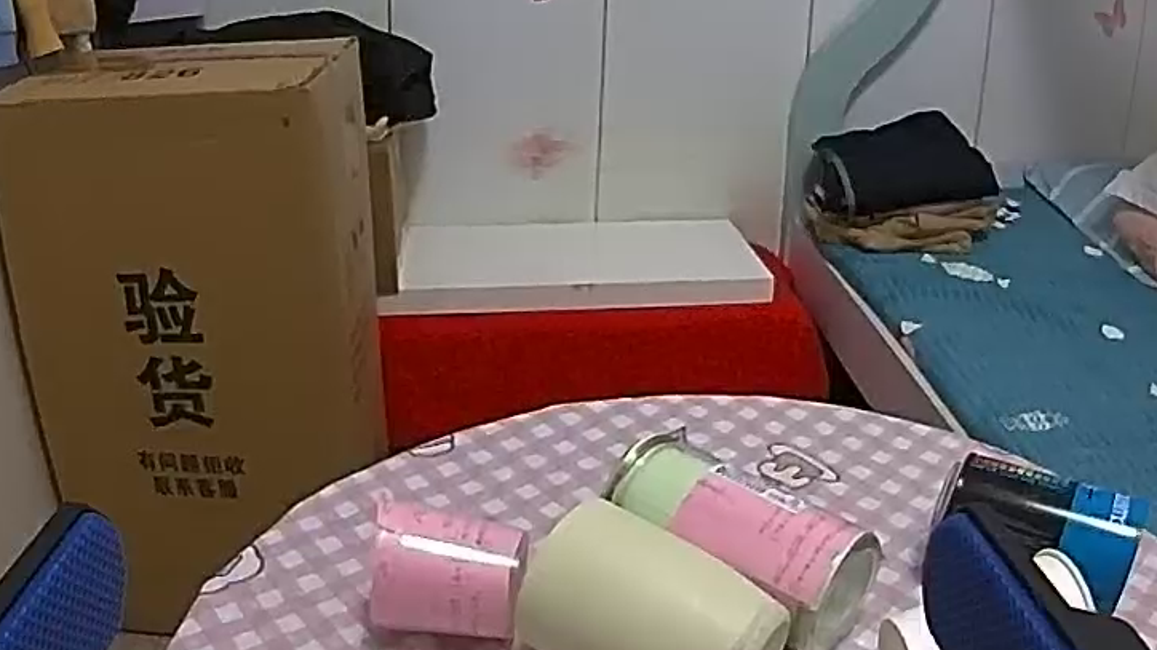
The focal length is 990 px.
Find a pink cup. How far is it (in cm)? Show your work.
Position in the image: (446, 570)
Opposite edges: (371, 562), (519, 575)
Size in pixels = sqrt((519 - 371)^2 + (575 - 562)^2) = 149 px
Actual size ≈ 6.8 cm
Distance = focal length * actual size / size in pixels = 990 * 6.8 / 149 = 45.2 cm
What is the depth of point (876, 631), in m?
0.445
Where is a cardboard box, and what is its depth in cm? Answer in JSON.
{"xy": [181, 195], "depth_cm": 110.2}
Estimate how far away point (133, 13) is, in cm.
164.1
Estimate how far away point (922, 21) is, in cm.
178.7
